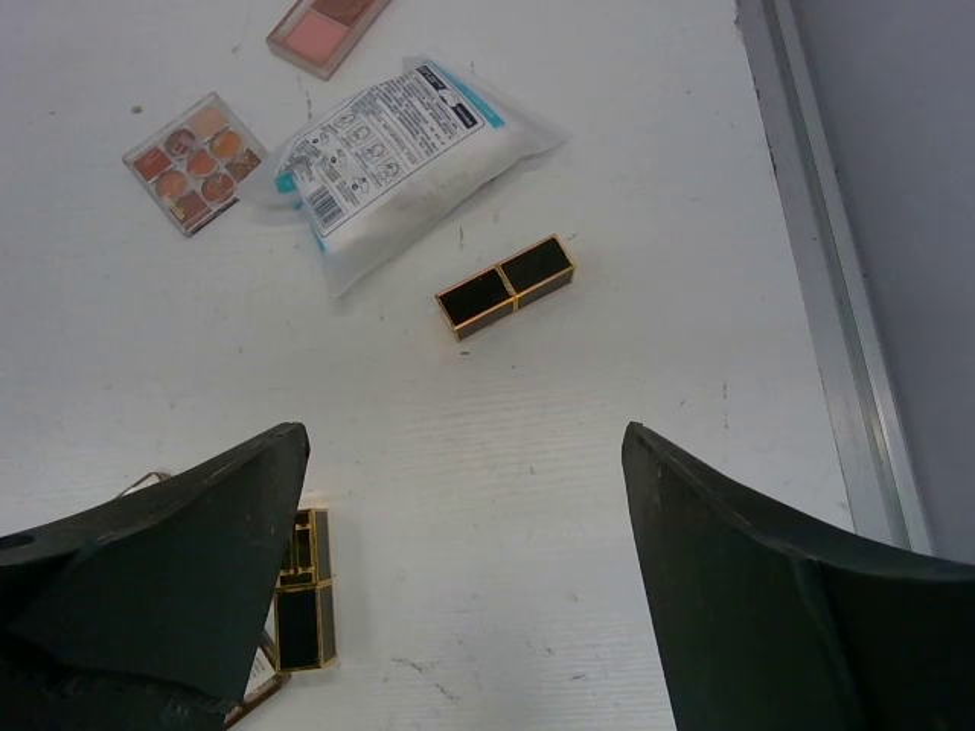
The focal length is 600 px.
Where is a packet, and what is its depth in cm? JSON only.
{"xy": [401, 153], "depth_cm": 31.0}
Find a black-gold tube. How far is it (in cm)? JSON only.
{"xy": [506, 285], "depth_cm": 31.5}
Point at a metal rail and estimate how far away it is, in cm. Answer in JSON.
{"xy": [831, 258], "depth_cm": 34.5}
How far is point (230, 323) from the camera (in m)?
0.340
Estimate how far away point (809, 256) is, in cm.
34.5
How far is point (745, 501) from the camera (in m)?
0.096
